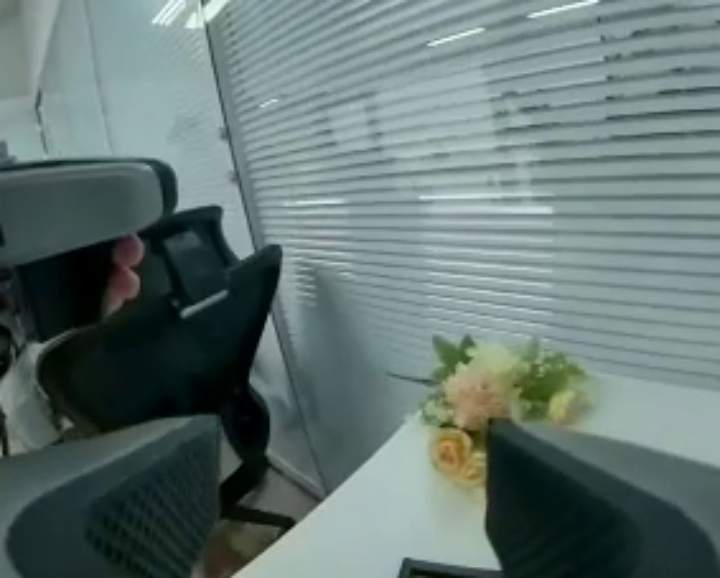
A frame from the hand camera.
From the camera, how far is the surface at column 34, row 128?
3274 mm
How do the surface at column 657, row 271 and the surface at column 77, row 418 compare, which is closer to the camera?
the surface at column 657, row 271
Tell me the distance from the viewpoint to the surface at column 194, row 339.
691 mm
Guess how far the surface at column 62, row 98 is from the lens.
2117 mm
